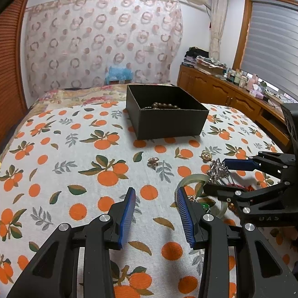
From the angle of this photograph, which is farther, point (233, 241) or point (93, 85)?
point (93, 85)

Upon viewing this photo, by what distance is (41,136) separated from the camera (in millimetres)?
216

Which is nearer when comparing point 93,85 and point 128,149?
point 128,149

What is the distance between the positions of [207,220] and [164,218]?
0.261ft

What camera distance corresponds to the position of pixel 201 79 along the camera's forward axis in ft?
5.484

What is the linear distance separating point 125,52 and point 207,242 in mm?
2188

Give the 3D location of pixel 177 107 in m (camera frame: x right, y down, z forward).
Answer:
(0.065, -0.099, 0.322)

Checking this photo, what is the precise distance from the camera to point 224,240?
0.052 metres

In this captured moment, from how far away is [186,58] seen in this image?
189.4 cm

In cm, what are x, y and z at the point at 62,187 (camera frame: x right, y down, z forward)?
(-11.0, 4.7, 15.0)

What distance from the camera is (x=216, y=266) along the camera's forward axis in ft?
0.124

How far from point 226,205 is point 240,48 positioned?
2.202m

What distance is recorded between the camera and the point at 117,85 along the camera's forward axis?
1293 mm

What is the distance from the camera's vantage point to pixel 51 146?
20.0 centimetres

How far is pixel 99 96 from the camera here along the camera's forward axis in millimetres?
1102

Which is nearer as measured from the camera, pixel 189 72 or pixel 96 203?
pixel 96 203

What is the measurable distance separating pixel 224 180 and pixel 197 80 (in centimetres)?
193.8
